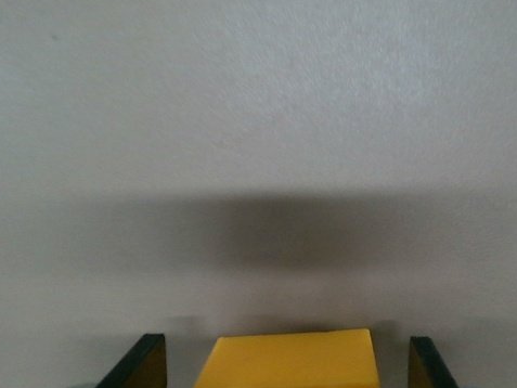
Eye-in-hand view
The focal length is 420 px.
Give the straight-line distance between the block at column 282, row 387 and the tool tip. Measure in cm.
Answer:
The separation between the fingertips and the block at column 282, row 387 measures 3.3 centimetres.
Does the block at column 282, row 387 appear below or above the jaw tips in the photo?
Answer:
In the photo, the block at column 282, row 387 is below the jaw tips.
